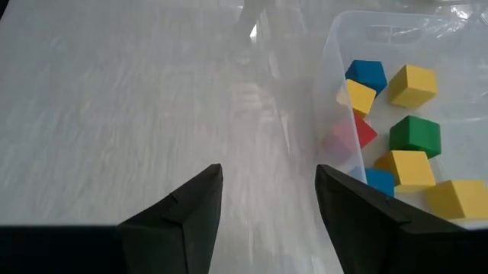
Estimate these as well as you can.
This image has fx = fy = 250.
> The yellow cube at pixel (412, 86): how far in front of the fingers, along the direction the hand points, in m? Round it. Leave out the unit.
0.15
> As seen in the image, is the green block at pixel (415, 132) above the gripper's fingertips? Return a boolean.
True
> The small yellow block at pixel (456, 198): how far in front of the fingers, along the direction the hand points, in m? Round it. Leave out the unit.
0.07
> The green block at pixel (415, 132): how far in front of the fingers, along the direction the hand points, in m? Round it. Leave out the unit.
0.11
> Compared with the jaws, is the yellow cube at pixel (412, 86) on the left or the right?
right
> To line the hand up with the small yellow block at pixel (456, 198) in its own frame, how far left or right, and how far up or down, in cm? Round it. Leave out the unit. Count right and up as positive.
+16, -6
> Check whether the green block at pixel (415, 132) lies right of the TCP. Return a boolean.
True
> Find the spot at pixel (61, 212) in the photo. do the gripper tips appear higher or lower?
Higher
